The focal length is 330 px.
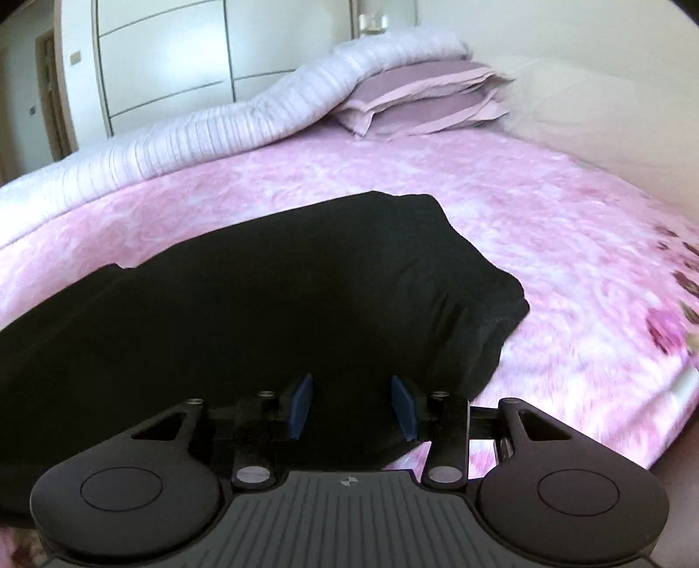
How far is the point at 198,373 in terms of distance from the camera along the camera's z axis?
15.1cm

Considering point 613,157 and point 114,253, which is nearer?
point 114,253

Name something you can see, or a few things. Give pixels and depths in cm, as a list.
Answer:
- white ribbed duvet [196,135]: 63.5 cm
- cream padded headboard [589,109]: 50.2 cm

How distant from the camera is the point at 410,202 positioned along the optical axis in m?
0.25

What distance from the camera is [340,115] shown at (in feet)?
2.58

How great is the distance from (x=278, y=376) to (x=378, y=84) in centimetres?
77.3

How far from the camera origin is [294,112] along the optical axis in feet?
2.24

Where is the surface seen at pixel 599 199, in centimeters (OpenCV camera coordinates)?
(39.8, -16.6, 39.0)

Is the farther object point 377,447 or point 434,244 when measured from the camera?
point 434,244

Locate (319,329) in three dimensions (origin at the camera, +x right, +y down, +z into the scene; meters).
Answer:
(-0.017, 0.014, 0.177)

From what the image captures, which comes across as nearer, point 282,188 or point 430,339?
point 430,339

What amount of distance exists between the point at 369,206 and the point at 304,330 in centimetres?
11.6

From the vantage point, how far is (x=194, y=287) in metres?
0.20

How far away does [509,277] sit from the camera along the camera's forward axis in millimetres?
179

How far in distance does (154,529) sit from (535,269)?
30.1 cm

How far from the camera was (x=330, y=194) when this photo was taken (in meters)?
0.44

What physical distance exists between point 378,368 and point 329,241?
9.7 centimetres

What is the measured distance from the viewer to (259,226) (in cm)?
23.0
